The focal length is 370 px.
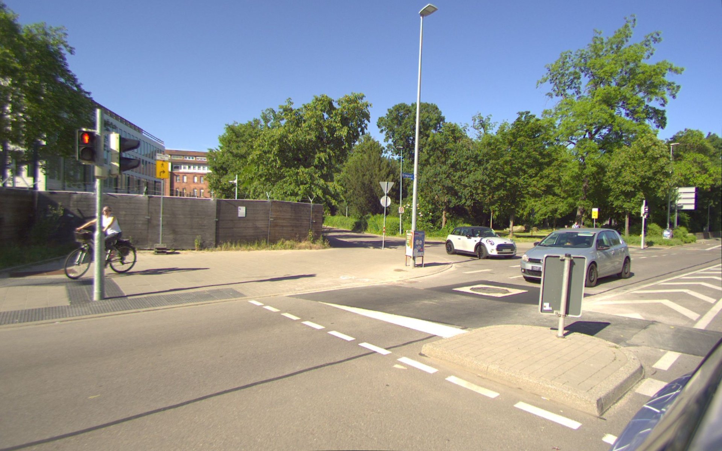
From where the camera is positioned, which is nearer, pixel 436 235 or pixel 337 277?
pixel 337 277

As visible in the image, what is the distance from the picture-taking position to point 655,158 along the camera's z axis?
3060 cm

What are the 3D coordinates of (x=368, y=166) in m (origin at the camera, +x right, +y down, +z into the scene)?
(1.64, -7.02, 49.74)

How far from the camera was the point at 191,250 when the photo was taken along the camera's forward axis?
15.4 m

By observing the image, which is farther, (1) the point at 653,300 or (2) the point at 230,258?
(2) the point at 230,258

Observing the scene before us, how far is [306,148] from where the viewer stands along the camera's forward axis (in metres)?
19.9

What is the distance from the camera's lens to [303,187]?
18.1 m

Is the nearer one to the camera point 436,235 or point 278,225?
point 278,225

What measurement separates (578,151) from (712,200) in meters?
23.1

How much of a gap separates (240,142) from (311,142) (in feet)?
66.7

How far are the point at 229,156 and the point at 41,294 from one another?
3222 cm

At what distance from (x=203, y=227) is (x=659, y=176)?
1408 inches

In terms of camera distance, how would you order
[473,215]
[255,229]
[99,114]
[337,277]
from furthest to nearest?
[473,215] > [255,229] > [337,277] > [99,114]

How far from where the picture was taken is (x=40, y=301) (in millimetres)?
6627

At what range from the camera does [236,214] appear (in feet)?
53.1

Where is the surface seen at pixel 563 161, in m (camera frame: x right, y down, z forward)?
(18.85, -5.25, 33.93)

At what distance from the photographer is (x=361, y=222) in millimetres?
48563

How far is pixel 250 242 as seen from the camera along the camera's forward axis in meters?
16.6

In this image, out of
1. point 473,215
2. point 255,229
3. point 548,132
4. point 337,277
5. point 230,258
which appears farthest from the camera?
point 473,215

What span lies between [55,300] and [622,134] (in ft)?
159

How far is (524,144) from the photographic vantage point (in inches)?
1381

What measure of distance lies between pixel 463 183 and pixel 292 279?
27420mm

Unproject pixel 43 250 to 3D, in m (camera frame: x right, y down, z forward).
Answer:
(-9.55, 0.87, 11.39)
